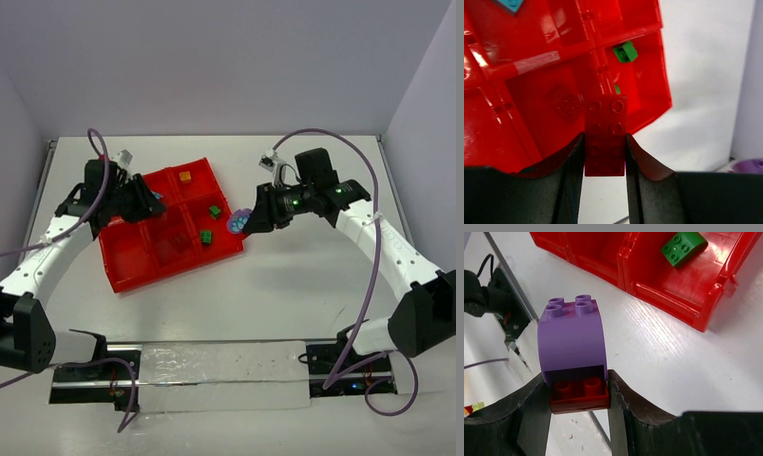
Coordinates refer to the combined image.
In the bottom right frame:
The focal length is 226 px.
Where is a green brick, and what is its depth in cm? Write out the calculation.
Location: (683, 245)
Opposite edges: (674, 235), (692, 256)
Size in the image = √((692 - 674)² + (256 - 235)²) = 28 px
Actual size ≈ 3.5 cm
Depth = focal length × actual size / size in the image = 226 × 3.5 / 28 = 28.2 cm
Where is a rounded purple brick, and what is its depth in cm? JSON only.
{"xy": [573, 337], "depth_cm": 10.8}
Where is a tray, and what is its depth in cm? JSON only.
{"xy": [590, 243], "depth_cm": 37.1}
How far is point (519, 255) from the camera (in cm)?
54.0
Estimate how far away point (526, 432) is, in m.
0.08
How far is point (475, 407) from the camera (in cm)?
68.5
